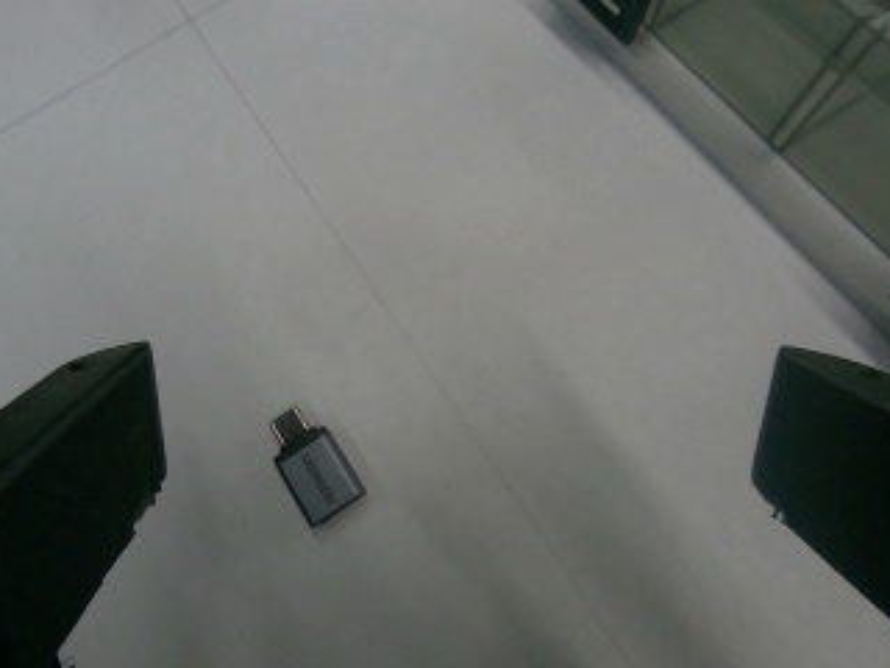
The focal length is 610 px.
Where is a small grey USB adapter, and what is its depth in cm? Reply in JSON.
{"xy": [315, 471], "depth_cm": 13.7}
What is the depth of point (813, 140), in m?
0.139
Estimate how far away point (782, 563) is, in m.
0.128
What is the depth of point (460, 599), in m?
0.134
